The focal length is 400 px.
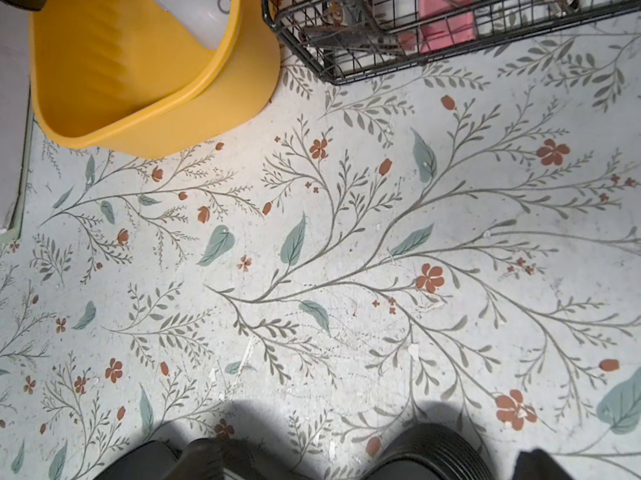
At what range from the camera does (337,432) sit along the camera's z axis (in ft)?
0.78

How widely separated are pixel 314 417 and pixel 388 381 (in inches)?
2.06

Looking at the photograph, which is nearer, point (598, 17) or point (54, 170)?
point (598, 17)

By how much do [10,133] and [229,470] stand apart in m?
0.34

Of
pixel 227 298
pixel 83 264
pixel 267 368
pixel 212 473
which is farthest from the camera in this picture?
pixel 83 264

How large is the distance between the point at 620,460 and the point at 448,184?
154mm

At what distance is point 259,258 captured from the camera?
27.7 centimetres

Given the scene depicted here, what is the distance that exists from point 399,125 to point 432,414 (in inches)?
6.30

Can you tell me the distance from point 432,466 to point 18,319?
0.37 m

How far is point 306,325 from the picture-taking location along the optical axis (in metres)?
0.26

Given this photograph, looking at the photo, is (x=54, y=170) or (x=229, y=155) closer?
(x=229, y=155)

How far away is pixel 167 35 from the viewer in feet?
1.10

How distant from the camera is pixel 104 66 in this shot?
0.33 m

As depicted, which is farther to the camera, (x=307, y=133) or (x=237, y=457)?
(x=307, y=133)

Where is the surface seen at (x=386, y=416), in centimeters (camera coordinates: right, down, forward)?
(3.9, 9.5, 22.6)

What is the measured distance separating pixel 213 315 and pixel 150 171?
122mm

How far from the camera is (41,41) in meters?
0.30

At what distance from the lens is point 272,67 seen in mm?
267

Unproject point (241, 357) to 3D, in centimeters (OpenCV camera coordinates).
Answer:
(-5.0, 7.2, 27.3)

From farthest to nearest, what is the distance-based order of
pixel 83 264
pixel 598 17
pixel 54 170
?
pixel 54 170, pixel 83 264, pixel 598 17

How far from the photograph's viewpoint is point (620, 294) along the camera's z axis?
180mm

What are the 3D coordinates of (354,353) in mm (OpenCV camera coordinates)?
(22, 64, 239)

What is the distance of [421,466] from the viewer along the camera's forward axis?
187mm
